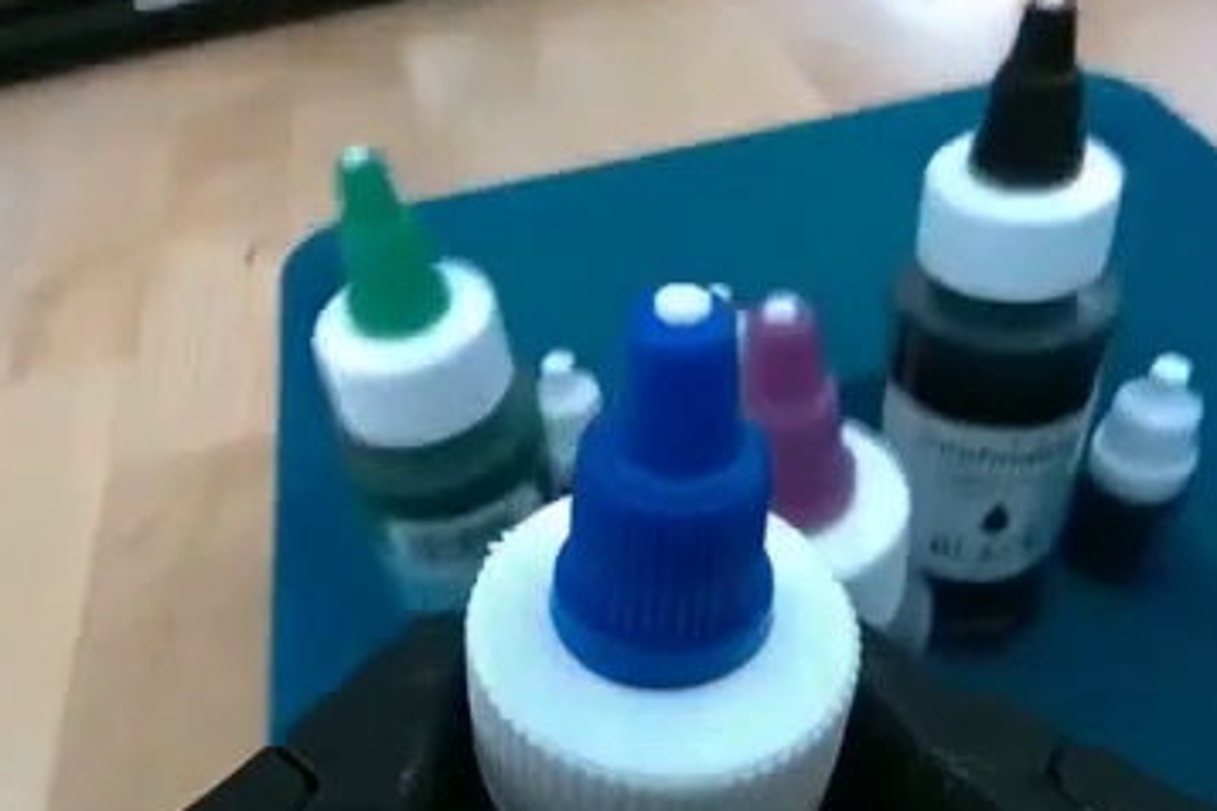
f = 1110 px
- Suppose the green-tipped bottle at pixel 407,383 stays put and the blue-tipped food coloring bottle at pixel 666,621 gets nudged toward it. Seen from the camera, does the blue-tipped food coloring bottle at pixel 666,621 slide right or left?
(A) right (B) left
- (B)
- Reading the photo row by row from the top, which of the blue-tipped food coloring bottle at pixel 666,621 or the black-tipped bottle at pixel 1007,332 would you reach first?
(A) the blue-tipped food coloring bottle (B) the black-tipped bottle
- (B)
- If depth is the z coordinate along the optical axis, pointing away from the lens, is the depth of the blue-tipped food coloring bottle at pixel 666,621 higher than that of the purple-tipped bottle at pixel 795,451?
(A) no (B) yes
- (A)
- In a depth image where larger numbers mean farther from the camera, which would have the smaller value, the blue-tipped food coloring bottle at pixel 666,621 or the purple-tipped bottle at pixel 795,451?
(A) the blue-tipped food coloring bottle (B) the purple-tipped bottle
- (A)
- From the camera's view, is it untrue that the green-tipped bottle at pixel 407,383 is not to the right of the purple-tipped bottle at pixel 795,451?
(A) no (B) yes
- (A)
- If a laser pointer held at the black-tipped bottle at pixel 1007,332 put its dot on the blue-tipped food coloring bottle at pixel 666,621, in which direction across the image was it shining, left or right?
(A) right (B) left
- (B)
